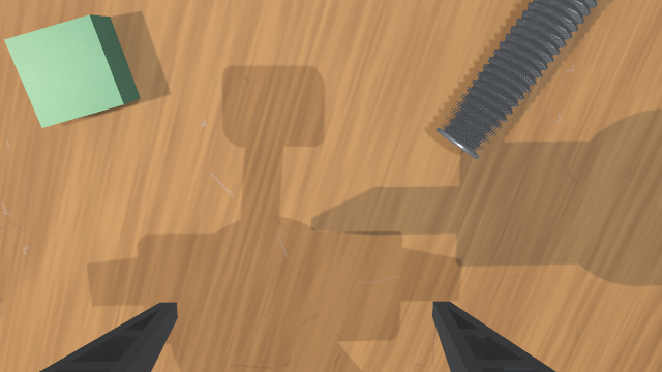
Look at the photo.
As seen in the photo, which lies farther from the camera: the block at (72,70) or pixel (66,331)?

pixel (66,331)

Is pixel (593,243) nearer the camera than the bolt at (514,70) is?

no

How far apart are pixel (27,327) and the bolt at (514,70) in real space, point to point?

22.7 cm

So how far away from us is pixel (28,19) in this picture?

20.6 cm

